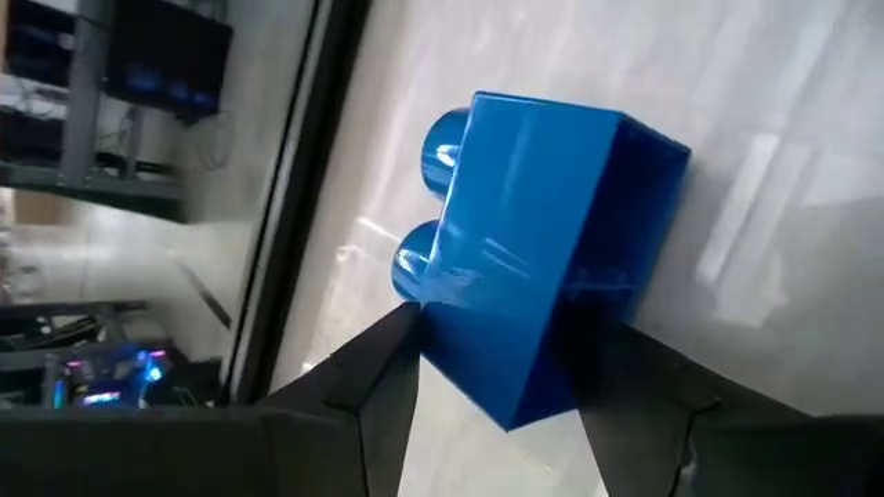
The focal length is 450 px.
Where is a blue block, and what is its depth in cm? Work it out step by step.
Location: (560, 184)
Opposite edges: (468, 394), (576, 106)
Size in the image = sqrt((576 - 468)^2 + (394 - 106)^2) = 308 px
Actual size: about 5.9 cm
Depth = focal length * actual size / size in the image = 450 * 5.9 / 308 = 8.6 cm
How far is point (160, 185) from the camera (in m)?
2.593
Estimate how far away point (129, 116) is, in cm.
250.8
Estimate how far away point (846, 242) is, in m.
0.078
